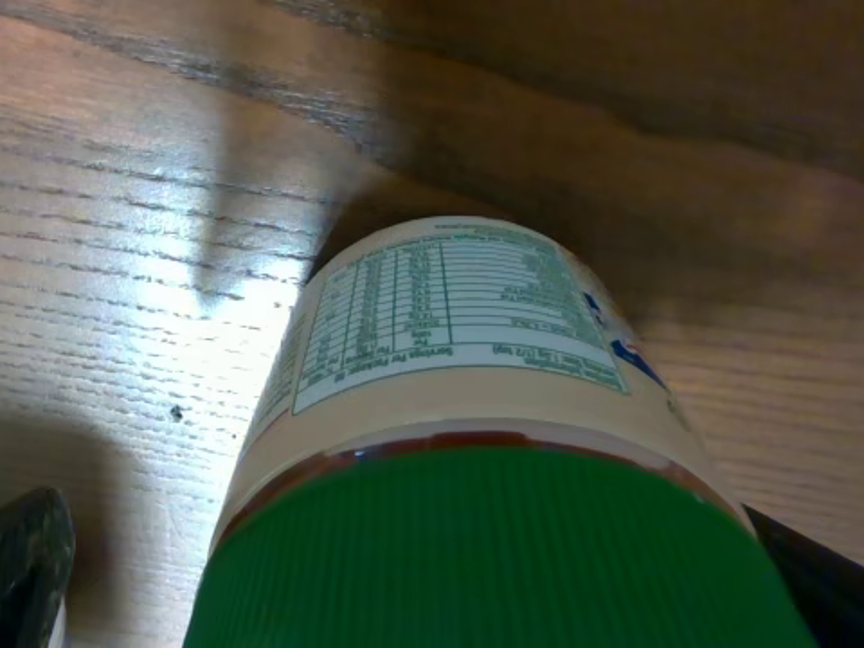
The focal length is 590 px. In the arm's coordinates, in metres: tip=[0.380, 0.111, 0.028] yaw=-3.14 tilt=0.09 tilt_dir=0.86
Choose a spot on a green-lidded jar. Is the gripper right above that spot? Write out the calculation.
Green-lidded jar: at (481, 503)
Where the gripper would land: (365, 393)
Offset right in the image ≈ 0.014 m
Offset up in the image ≈ 0.034 m (as if seen from straight overhead; perspective puts the point's pixel below the landing spot)
Image right, in the arm's axes = (cos(yaw), sin(yaw)) = (cos(-3.14), sin(-3.14)) = (-1.000, -0.002)
Image up, in the arm's axes = (-sin(yaw), cos(yaw)) = (0.002, -1.000)
Move = offset right * image right + offset up * image up = 0.014 * (-1.000, -0.002) + 0.034 * (0.002, -1.000) = (-0.014, -0.034) m
New position = tip + move = (0.380, 0.111) + (-0.014, -0.034) = (0.366, 0.077) m
Length of the move = sqrt((-0.014)^2 + (-0.034)^2) = 0.037 m
Lined up (within 0.02 m)? 0.037 >= 0.02, so no
